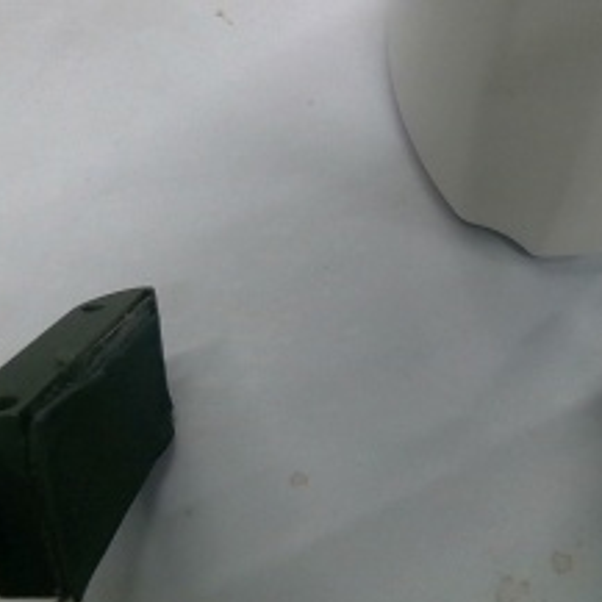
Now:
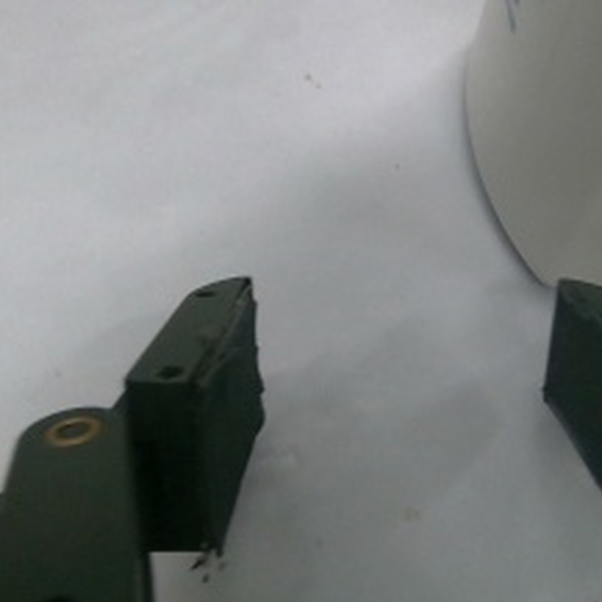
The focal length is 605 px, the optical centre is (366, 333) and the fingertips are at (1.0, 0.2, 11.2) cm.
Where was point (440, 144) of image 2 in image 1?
[358, 79]
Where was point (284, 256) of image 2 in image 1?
[180, 199]
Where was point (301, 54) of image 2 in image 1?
out of view
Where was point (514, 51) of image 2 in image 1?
out of view
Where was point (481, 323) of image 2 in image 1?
[393, 264]
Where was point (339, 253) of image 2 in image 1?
[241, 195]
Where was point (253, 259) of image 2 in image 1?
[146, 202]
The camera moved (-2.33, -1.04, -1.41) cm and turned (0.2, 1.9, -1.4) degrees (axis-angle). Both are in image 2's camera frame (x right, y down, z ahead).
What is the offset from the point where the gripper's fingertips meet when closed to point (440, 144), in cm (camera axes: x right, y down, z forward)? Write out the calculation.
In image 1: (358, 79)
Lens distortion: small
Corrected for the turn = (358, 79) rotated by (-0.2, -1.9, 1.4) degrees = (344, 81)
Disparity in x = 344 − 440 = -96 px
Pixels from centre = 344 − 366 = -22 px
Depth = (focal length × move right − pixels from centre × move ahead) / disparity = (605 × (-2.33) − (-22) × (-1.41)) / (-96) = (-1409.65 − 31.02) / (-96) = -1440.67 / (-96) = 15.0 cm
Right of the camera = (x − centre x) × depth / focal length = (440 − 366) × 15.0 / 605 = 1.8 cm
Down from the camera = (y − centre y) × depth / focal length = (144 − 333) × 15.0 / 605 = -4.7 cm
Offset = (right, down, depth) − fingertips = (1.8, -4.7, 15.0) − (1.0, 0.2, 11.2) = (0.8, -4.9, 3.8) cm
Between the fingers? no
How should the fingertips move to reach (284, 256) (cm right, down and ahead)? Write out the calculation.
In image 1: (180, 199)
Lens distortion: small
Corrected for the turn = (180, 199) rotated by (-0.2, -1.9, 1.4) degrees = (161, 195)
Disparity in x = 161 − 284 = -123 px
Pixels from centre = 161 − 366 = -205 px
Depth = (focal length × move right − pixels from centre × move ahead) / disparity = (605 × (-2.33) − (-205) × (-1.41)) / (-123) = (-1409.65 − 289.05) / (-123) = -1698.7 / (-123) = 13.8 cm
Right of the camera = (x − centre x) × depth / focal length = (284 − 366) × 13.8 / 605 = -1.9 cm
Down from the camera = (y − centre y) × depth / focal length = (256 − 333) × 13.8 / 605 = -1.8 cm
Offset = (right, down, depth) − fingertips = (-1.9, -1.8, 13.8) − (1.0, 0.2, 11.2) = (-2.9, -2.0, 2.6) cm
Between the fingers? no
